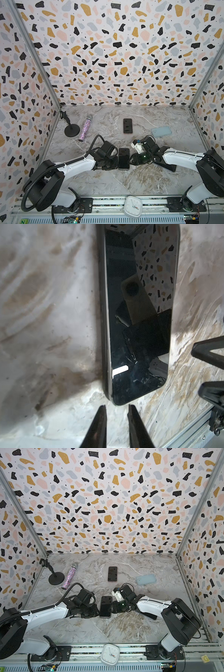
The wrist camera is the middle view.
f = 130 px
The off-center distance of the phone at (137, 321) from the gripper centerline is 2 centimeters right.
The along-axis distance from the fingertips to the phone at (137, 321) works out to 4 centimeters.
